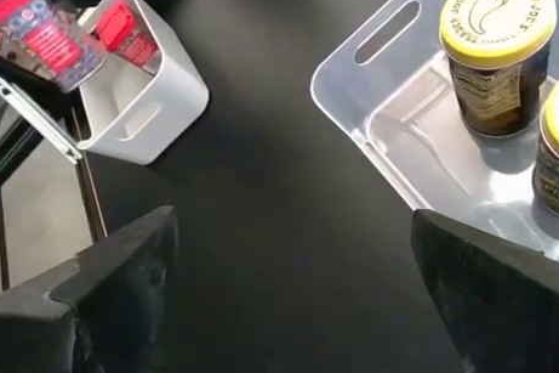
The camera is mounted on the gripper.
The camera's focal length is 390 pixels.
Aim at the jar @ (498, 15) image vertical direction ... up
the jar @ (498, 15) left-right relation to gripper ... right
forward end effector travel left to the small white plastic bin @ (461, 174) ... 6.3 inches
gripper advance to level with the jar @ (498, 15) ... 4.0 inches
the small white plastic bin @ (461, 174) left-right offset relative to the gripper ... right: 5.2 inches
